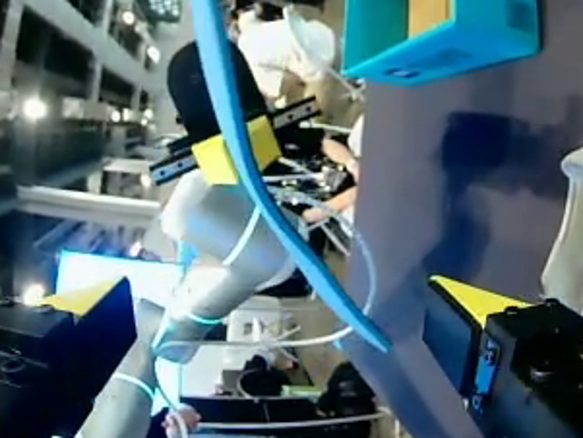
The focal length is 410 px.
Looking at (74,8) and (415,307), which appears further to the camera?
(74,8)

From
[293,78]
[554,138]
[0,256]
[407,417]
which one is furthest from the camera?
[0,256]

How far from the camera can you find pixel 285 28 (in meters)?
2.090

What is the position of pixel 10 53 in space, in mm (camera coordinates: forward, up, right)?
(4824, 2329, -4380)

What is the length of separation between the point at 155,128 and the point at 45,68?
7.795 ft

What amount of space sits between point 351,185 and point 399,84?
93.2 centimetres

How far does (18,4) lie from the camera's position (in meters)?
4.564

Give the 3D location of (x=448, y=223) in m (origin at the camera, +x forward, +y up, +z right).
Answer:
(0.627, -0.015, 0.252)

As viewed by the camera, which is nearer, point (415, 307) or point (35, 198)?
point (415, 307)

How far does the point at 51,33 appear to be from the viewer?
5.659 metres

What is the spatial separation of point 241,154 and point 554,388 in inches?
5.97

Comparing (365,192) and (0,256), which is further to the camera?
(0,256)

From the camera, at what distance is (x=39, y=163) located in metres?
6.448

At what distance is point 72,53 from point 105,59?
0.671 m

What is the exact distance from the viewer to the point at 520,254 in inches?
18.12

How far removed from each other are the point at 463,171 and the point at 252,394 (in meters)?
3.222

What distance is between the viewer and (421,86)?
2.300 feet

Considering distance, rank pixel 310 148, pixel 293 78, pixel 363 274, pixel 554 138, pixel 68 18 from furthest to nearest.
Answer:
pixel 68 18, pixel 293 78, pixel 310 148, pixel 363 274, pixel 554 138

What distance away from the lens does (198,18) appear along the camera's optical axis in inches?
6.01

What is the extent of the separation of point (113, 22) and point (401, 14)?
758.7 centimetres

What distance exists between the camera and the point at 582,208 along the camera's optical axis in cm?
29.9

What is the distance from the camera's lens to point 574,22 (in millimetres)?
344

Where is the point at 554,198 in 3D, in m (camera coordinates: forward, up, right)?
(0.404, 0.009, 0.305)
